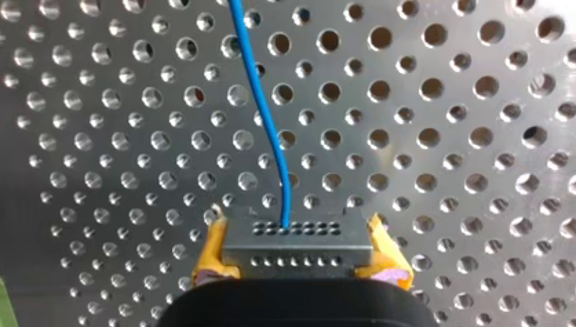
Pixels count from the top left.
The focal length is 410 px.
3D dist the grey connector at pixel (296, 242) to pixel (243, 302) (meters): 0.039
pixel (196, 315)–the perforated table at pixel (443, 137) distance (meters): 0.131
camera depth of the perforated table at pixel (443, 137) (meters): 0.172
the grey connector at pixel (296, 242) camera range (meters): 0.115
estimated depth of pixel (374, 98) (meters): 0.173
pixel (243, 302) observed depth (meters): 0.078
